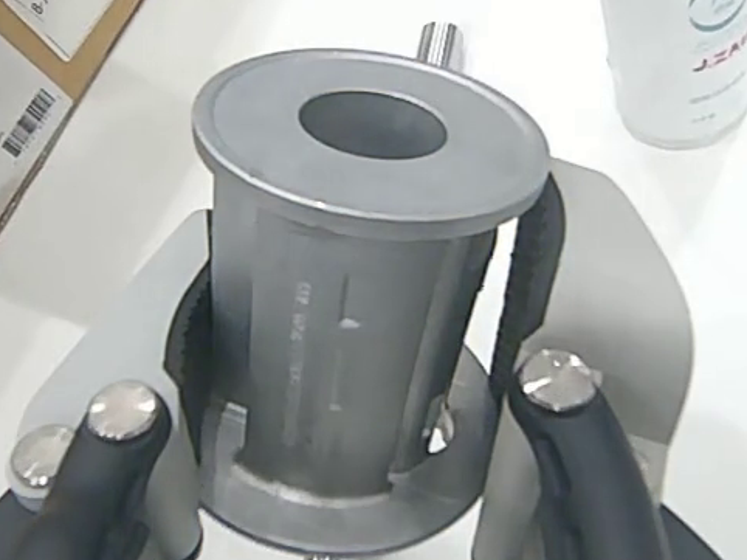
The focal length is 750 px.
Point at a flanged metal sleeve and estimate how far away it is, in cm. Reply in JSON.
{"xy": [357, 281], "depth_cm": 9.1}
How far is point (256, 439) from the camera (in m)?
0.106
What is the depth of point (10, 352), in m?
0.294
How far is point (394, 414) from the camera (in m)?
0.103
